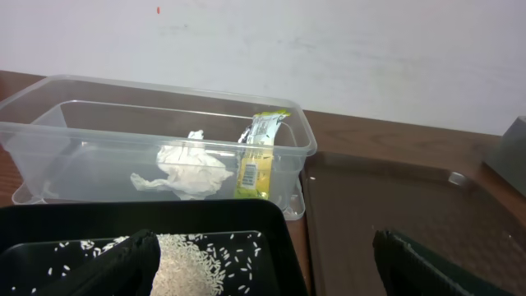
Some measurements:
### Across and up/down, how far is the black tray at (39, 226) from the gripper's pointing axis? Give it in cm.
21.3 to the left and 10.4 down

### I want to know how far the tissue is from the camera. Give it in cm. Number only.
28.6

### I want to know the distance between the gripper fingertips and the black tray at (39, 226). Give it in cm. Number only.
26.6

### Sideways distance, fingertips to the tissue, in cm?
7.1 to the left

